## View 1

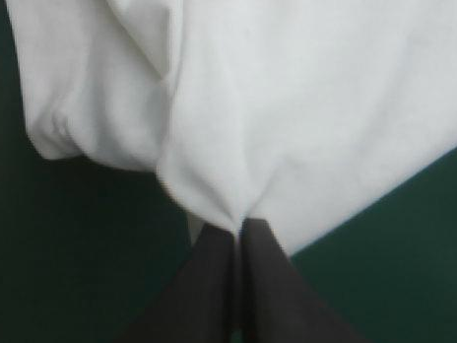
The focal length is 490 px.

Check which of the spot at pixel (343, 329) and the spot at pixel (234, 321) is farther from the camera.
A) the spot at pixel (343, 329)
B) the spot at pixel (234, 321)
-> B
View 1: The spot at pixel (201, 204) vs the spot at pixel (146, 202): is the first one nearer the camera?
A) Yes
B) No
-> A
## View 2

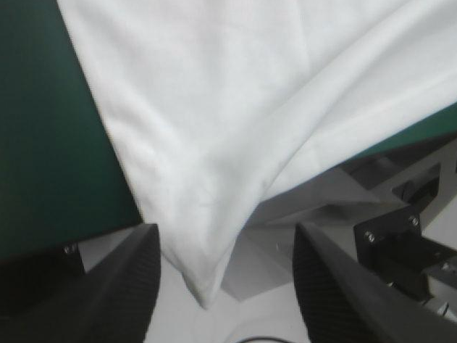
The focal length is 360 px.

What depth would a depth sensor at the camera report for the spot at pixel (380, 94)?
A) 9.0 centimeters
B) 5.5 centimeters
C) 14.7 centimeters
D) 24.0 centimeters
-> D
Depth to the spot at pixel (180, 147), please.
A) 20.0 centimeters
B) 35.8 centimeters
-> A
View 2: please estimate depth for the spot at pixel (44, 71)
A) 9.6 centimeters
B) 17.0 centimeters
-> B
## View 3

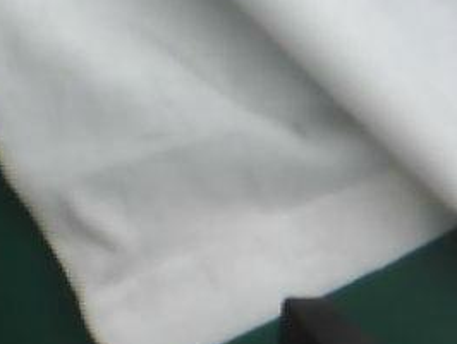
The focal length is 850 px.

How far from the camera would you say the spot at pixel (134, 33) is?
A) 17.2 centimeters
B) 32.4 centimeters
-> A
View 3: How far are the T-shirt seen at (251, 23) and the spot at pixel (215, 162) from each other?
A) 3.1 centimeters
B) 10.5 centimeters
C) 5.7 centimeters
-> A
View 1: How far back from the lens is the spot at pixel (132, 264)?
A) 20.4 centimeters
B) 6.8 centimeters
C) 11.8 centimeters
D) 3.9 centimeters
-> A
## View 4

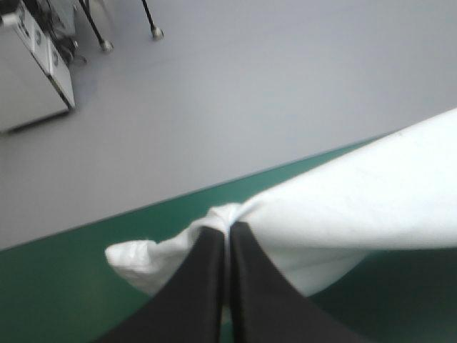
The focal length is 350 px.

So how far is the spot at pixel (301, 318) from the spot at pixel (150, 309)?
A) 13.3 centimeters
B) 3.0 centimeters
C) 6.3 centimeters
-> B
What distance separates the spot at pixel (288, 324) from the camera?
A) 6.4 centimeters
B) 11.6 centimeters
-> A
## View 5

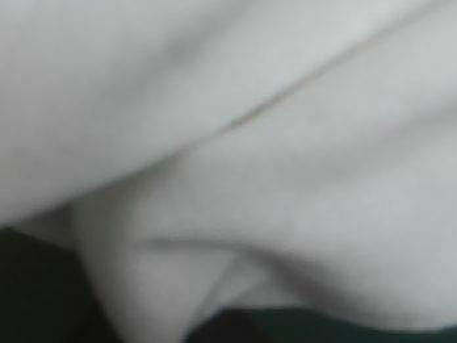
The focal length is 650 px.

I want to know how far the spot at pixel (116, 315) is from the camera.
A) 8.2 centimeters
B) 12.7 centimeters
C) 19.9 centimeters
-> A
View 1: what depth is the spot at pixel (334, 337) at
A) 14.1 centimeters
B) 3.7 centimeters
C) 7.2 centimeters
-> C
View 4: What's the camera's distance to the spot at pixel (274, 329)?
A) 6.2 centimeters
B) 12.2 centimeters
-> A
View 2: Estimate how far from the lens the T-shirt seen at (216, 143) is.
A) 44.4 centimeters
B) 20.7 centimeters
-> B
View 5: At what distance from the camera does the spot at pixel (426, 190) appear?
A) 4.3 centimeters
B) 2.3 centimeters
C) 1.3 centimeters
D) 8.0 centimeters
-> D
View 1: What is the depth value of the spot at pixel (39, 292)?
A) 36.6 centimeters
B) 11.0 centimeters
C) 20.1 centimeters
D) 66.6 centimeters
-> C
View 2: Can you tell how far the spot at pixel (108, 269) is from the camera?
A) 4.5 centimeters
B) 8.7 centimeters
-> B
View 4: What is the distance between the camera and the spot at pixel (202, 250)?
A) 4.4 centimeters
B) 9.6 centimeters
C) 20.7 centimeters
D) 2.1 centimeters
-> B
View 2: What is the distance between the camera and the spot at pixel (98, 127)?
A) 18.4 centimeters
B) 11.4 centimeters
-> A
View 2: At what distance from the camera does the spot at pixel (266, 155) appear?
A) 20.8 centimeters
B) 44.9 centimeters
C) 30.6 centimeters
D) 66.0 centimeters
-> A
